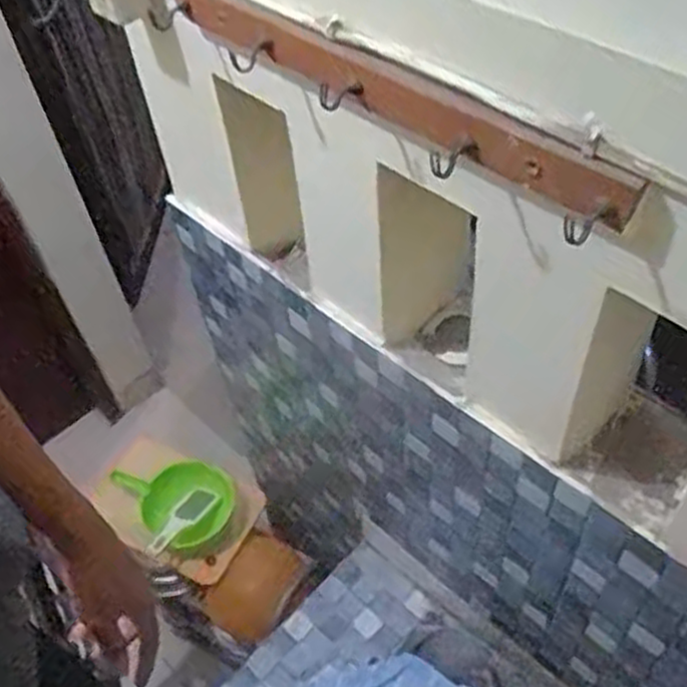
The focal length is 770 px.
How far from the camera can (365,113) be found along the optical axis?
0.655 metres

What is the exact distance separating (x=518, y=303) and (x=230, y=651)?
1.249m

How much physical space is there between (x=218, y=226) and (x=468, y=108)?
54.6 cm

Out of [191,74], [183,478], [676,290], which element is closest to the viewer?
[676,290]

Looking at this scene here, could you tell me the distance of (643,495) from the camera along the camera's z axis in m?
0.775

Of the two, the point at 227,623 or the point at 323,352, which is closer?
the point at 323,352

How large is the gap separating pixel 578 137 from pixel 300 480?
1075 mm

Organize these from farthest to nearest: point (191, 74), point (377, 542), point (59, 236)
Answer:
point (59, 236) → point (377, 542) → point (191, 74)

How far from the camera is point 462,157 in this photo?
60.8cm

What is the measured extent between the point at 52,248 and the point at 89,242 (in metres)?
0.092

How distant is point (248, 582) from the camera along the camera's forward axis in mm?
1708

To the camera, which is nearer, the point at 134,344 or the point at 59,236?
the point at 59,236

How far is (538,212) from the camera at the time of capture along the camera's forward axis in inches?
22.97

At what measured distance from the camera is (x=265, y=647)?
4.320 feet

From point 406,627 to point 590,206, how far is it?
3.123 feet

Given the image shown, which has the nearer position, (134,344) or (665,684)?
(665,684)

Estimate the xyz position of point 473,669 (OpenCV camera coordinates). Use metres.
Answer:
(0.192, 0.479, 1.140)

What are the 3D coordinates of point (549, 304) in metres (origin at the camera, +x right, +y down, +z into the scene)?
(0.178, -0.034, 0.666)

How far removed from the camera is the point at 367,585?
53.93 inches

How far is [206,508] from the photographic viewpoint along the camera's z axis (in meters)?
1.559

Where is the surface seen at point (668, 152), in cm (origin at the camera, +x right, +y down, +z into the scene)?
(19.4, -11.4, 45.7)

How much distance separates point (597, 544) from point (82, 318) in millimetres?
1637

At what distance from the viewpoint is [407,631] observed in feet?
4.164
